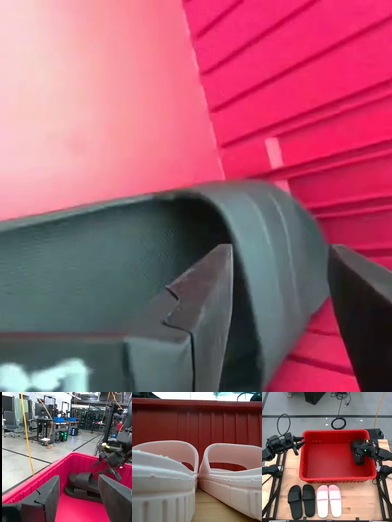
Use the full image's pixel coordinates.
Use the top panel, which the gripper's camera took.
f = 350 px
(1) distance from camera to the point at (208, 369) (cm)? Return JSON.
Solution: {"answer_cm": 7}
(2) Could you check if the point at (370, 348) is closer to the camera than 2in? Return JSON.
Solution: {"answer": false}
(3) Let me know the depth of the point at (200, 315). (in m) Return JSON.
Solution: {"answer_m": 0.06}
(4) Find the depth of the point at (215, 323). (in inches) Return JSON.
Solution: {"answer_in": 3}
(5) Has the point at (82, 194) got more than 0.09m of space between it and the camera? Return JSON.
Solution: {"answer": true}
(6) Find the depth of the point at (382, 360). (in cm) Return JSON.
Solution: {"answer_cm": 7}
